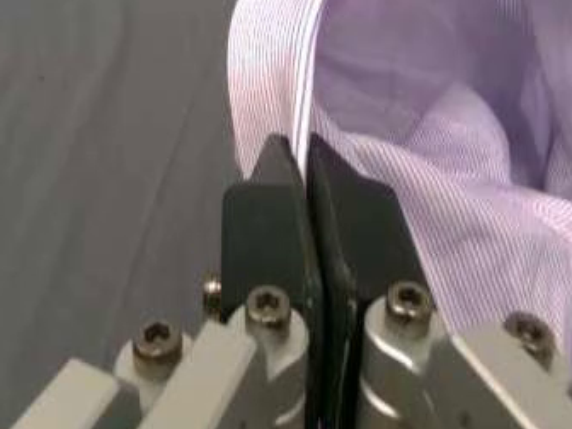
When pixel <63, 245> and pixel <2, 62> are compared by camera distance, the farther is pixel <2, 62>.
Between pixel <310, 189> and pixel <63, 245>, the distance is 0.217 m.
The photo places pixel <310, 189> at a depth of 0.128 m.
For pixel <135, 131> versus pixel <137, 395>, closer to the camera is pixel <137, 395>.
The depth at pixel <363, 234> is 0.109 m.
Measured from the camera, pixel <373, 245> is 0.107 m away.
distance from pixel <137, 395> to pixel <2, 62> is roughly 0.360 m
